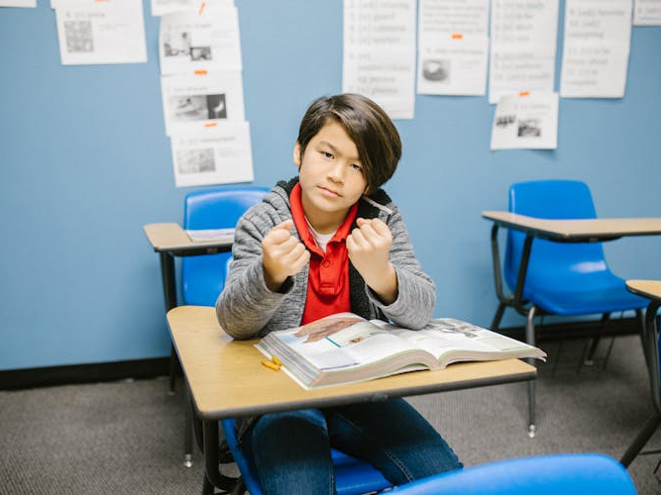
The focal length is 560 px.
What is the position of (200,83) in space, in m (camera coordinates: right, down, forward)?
(-0.56, -0.71, 2.45)

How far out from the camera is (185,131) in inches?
97.1

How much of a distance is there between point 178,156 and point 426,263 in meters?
1.31

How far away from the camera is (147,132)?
8.00 ft

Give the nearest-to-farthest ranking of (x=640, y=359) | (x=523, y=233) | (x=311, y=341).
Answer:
(x=311, y=341)
(x=523, y=233)
(x=640, y=359)

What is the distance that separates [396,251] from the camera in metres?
1.17

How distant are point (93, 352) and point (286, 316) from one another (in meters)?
1.81

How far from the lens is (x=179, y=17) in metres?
2.37

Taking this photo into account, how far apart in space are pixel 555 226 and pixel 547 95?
1.06 metres

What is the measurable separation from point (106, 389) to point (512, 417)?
173 cm

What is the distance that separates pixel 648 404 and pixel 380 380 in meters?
2.08

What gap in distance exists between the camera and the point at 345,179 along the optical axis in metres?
1.08

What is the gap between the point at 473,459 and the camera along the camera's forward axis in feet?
6.29

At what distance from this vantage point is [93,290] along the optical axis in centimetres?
252

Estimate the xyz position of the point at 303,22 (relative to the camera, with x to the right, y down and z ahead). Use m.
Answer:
(-0.12, -1.00, 2.51)

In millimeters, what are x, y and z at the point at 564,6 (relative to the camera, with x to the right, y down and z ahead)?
(1156, -1192, 2760)

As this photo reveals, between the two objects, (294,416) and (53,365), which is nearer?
(294,416)

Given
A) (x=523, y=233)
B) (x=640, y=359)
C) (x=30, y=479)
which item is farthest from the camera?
(x=640, y=359)

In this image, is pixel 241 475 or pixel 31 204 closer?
pixel 241 475

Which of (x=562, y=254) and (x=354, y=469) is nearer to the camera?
(x=354, y=469)

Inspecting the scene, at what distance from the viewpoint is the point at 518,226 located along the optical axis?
2113 millimetres

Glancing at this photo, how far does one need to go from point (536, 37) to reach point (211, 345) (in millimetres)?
2467

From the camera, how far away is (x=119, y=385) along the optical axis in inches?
100
